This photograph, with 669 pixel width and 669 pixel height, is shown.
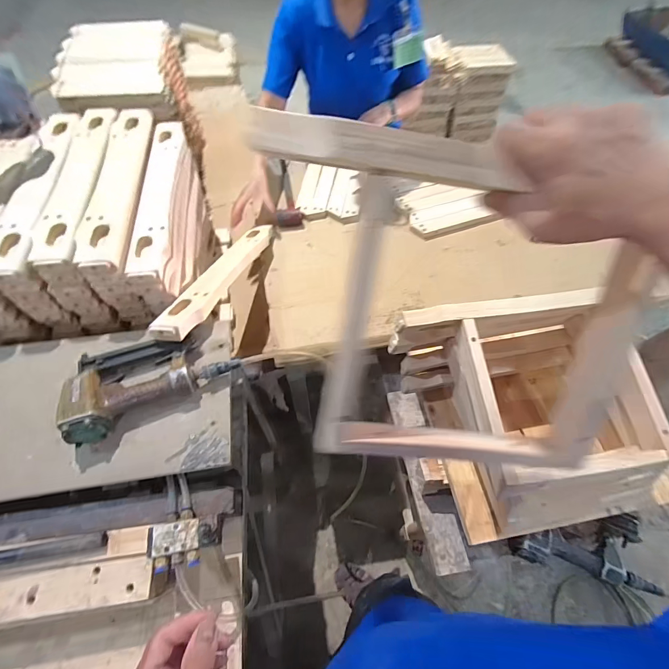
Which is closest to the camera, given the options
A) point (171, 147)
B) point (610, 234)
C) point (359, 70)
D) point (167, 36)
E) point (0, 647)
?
point (610, 234)

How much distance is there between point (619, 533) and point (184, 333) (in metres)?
0.947

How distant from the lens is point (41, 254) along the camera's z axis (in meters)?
0.599

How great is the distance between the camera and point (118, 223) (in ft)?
2.149

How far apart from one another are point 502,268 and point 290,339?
56.0cm

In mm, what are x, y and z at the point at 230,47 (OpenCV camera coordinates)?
(-624, -1716, 2167)

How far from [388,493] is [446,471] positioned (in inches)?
25.51

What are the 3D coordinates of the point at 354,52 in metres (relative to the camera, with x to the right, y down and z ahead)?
(0.054, -0.763, 0.978)

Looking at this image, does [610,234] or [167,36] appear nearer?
[610,234]

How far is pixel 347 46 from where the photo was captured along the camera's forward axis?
3.176ft

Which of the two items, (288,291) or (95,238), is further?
(288,291)

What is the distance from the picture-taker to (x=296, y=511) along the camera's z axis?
1.312m

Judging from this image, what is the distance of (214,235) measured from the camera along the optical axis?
108.0cm

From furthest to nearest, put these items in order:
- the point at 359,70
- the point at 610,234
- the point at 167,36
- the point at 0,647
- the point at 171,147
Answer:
1. the point at 167,36
2. the point at 359,70
3. the point at 171,147
4. the point at 0,647
5. the point at 610,234

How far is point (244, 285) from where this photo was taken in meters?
1.028

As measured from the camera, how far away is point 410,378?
0.745 metres

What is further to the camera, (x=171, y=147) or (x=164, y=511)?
(x=171, y=147)

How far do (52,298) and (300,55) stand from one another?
2.939 feet

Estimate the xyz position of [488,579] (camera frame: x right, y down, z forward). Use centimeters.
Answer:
(55.5, 88.9, 125.4)

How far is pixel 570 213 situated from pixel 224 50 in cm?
259.7

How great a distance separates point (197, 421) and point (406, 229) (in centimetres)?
74.9

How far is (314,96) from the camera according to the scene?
1077 mm

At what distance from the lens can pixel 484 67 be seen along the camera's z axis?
1.770 metres
